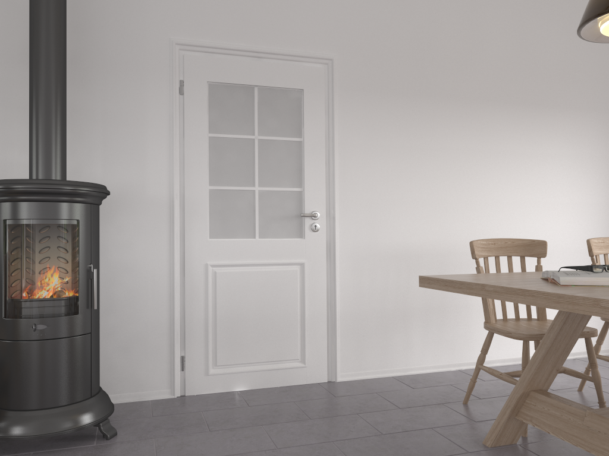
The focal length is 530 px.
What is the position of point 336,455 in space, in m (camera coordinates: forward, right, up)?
(2.20, 0.14, -0.95)

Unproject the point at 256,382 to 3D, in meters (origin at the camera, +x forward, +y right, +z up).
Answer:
(3.20, -0.29, -0.94)

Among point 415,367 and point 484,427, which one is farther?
point 415,367

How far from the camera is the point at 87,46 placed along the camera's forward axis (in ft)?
9.64

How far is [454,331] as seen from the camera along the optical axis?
362cm

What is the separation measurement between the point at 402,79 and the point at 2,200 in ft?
8.18

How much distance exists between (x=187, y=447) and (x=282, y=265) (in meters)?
1.27

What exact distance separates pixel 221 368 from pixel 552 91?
3076 mm

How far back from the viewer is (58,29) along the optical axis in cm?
250

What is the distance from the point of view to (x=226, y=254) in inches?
124

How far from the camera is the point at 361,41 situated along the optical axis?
3.45m

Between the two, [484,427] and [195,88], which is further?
[195,88]

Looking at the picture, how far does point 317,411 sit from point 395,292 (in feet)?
3.40

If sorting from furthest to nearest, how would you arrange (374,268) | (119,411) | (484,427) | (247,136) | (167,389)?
(374,268), (247,136), (167,389), (119,411), (484,427)

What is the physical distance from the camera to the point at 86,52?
294cm

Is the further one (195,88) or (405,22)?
(405,22)

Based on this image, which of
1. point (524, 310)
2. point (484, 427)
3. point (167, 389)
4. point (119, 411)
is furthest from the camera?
point (524, 310)

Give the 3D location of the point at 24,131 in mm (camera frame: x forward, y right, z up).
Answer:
(2833, -1506, 519)

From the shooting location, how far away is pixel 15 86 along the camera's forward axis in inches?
111

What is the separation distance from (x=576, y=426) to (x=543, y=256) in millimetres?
1142

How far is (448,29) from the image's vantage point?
3654 mm

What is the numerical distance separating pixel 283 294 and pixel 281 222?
445 mm

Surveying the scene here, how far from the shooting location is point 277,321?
3238 millimetres
